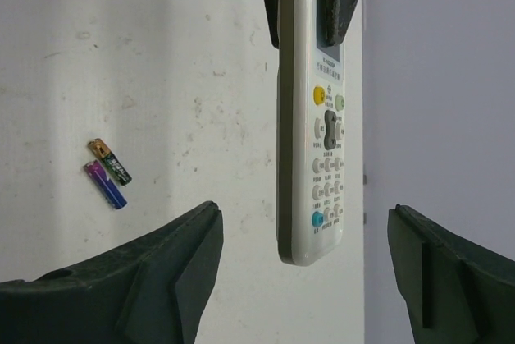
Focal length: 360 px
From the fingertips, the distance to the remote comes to 0.8 centimetres.
